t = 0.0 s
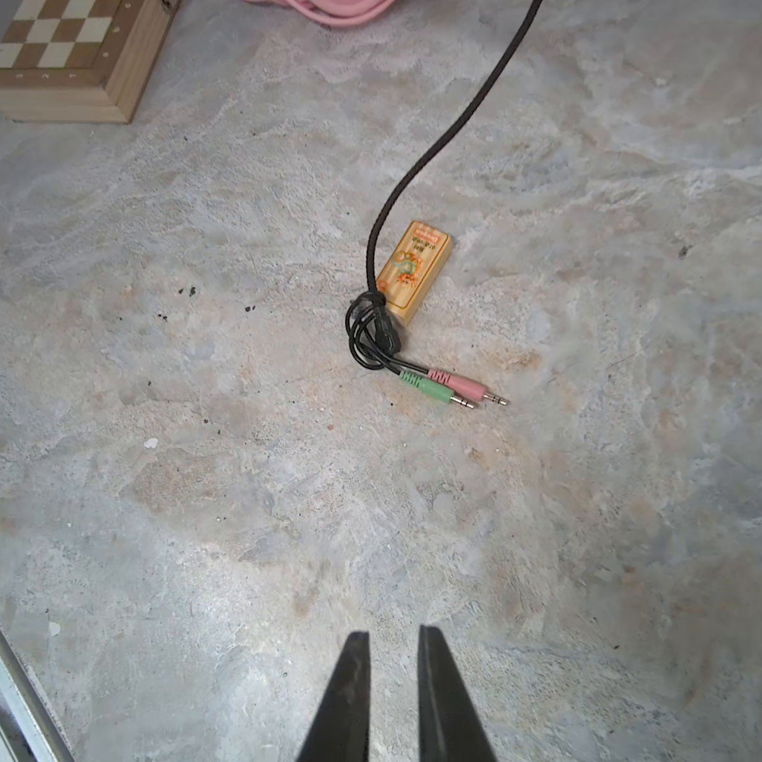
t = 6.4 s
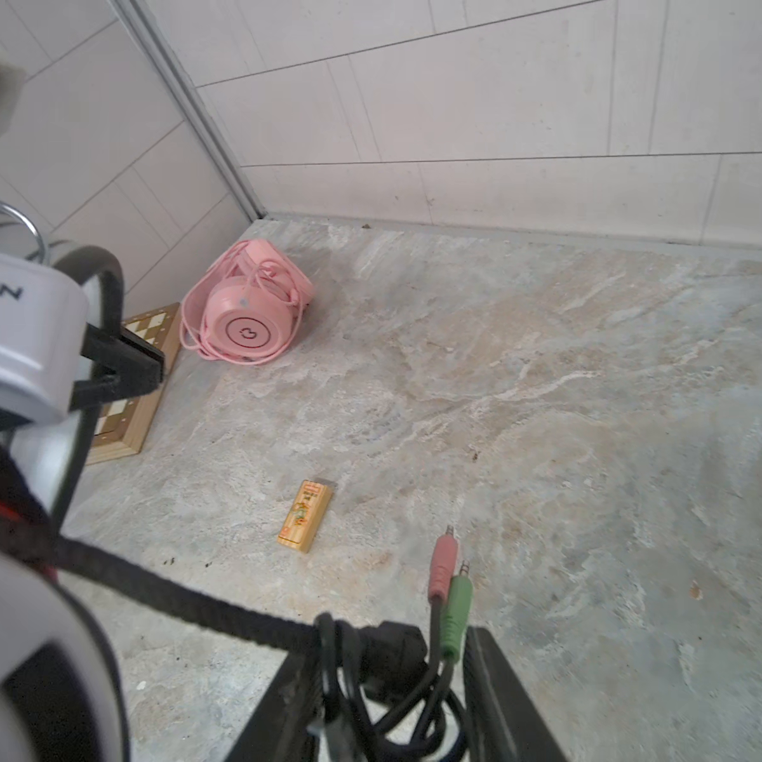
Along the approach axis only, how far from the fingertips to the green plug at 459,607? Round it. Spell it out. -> two centimetres
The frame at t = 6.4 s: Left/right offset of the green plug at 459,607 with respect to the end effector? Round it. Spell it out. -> two centimetres to the right
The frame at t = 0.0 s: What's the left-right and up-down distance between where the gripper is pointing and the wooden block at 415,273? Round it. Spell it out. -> two centimetres to the right, four centimetres up
